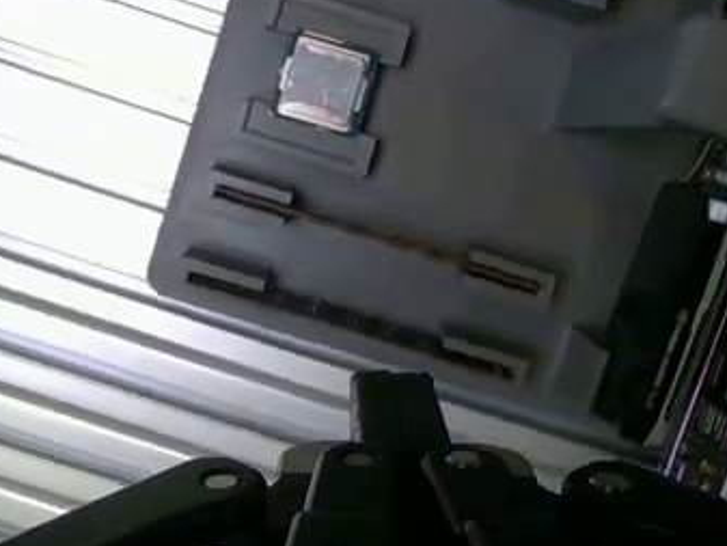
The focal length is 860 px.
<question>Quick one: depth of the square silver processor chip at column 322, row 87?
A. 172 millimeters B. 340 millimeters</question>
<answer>B</answer>
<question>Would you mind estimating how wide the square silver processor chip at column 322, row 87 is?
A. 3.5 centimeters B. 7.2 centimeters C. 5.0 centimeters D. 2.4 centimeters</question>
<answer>A</answer>
